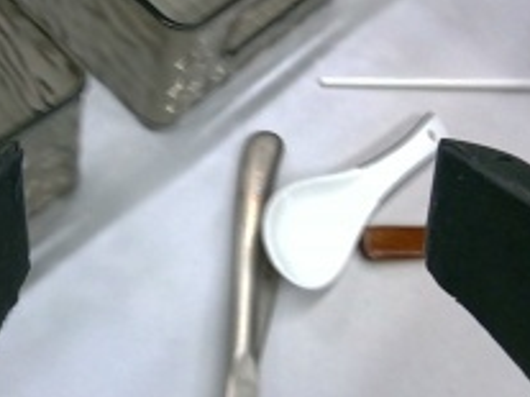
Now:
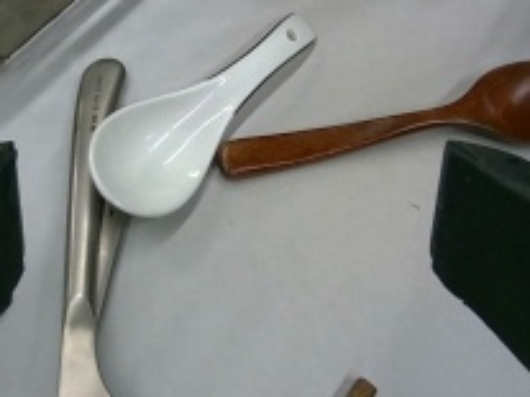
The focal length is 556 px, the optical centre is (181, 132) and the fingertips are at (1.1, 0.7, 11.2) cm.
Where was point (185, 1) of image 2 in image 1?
[334, 85]
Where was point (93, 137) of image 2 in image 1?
[265, 209]
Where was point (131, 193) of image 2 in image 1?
[292, 264]
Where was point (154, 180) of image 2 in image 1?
[309, 255]
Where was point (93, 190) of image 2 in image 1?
[258, 256]
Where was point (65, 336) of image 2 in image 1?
[229, 385]
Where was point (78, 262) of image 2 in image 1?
[240, 319]
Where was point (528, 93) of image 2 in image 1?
out of view
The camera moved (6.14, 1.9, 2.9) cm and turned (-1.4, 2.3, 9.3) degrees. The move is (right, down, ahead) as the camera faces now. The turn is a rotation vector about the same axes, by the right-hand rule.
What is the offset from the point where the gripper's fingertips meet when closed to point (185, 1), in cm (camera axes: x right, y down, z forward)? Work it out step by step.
In image 1: (334, 85)
Lens distortion: small
Corrected for the turn = (334, 85) rotated by (1.4, -2.3, -9.3) degrees = (300, 50)
Disparity in x = 300 - 185 = 115 px
Pixels from centre = 300 - 181 = 119 px
Depth = (focal length * move right - pixels from centre * move ahead) / disparity = (556 * 6.14 - 119 * 2.9) / 115 = (3413.84 - 345.1) / 115 = 3068.74 / 115 = 26.7 cm
Right of the camera = (x - centre x) * depth / focal length = (185 - 181) * 26.7 / 556 = 0.2 cm
Down from the camera = (y - centre y) * depth / focal length = (1 - 132) * 26.7 / 556 = -6.3 cm
From the fingertips = (right, down, depth) - fingertips = (0.2, -6.3, 26.7) - (1.1, 0.7, 11.2) = (-0.9, -7.0, 15.5) cm
Is that point where the fingertips would close? no
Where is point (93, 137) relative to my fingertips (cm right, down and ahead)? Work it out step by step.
In image 1: (265, 209)
Lens distortion: small
Corrected for the turn = (265, 209) rotated by (1.4, -2.3, -9.3) degrees = (252, 182)
Disparity in x = 252 - 93 = 159 px
Pixels from centre = 252 - 181 = 71 px
Depth = (focal length * move right - pixels from centre * move ahead) / disparity = (556 * 6.14 - 71 * 2.9) / 159 = (3413.84 - 205.9) / 159 = 3207.94 / 159 = 20.2 cm
Right of the camera = (x - centre x) * depth / focal length = (93 - 181) * 20.2 / 556 = -3.2 cm
Down from the camera = (y - centre y) * depth / focal length = (137 - 132) * 20.2 / 556 = 0.2 cm
From the fingertips = (right, down, depth) - fingertips = (-3.2, 0.2, 20.2) - (1.1, 0.7, 11.2) = (-4.3, -0.5, 9.0) cm
Is that point where the fingertips would close? no
